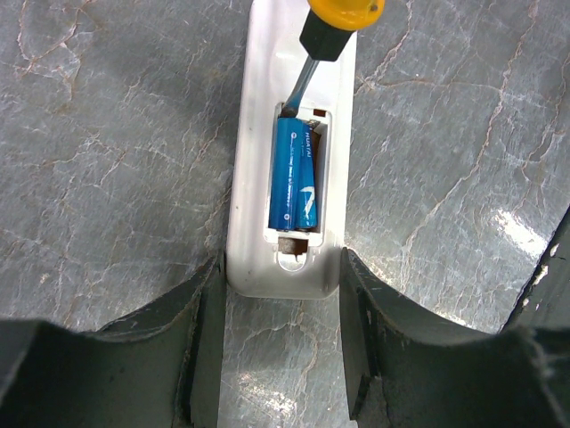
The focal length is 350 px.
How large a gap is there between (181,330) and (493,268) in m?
0.173

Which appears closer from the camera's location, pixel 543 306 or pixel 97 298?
pixel 97 298

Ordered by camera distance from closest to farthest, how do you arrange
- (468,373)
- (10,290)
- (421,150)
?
1. (468,373)
2. (10,290)
3. (421,150)

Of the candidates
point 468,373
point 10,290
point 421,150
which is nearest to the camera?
point 468,373

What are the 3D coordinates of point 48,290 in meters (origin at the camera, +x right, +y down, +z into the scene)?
(-0.096, 0.030, 0.137)

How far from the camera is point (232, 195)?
14.0cm

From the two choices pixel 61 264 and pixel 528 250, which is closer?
pixel 61 264

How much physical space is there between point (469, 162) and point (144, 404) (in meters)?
0.184

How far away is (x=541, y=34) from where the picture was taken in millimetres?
200

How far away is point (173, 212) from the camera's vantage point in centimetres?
14.9

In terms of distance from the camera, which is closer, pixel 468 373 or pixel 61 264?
pixel 468 373

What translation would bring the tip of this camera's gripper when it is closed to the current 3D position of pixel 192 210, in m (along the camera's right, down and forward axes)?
(-0.040, -0.021, 0.002)

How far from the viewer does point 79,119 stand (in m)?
0.142

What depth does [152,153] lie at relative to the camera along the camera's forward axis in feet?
0.484

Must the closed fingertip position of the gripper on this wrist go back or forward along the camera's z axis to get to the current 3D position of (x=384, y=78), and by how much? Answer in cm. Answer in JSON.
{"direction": "forward", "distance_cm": 2.6}

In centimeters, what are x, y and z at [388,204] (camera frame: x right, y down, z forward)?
(4.9, -0.5, 17.3)

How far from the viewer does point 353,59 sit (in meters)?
0.150

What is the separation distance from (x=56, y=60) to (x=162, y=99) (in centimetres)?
4.3

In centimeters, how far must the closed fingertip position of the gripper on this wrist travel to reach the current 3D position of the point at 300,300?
2.4

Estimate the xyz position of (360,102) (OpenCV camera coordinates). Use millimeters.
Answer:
(34, -55, 171)

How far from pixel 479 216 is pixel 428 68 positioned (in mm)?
83

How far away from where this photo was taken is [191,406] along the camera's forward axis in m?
0.082

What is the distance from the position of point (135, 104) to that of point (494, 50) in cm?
19.0

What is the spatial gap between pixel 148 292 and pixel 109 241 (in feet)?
0.087

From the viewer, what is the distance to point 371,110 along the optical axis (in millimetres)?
173

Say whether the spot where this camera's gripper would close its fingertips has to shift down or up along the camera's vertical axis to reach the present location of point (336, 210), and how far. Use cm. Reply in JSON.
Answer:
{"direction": "up", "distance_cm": 2.1}

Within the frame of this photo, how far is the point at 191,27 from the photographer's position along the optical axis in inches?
6.05
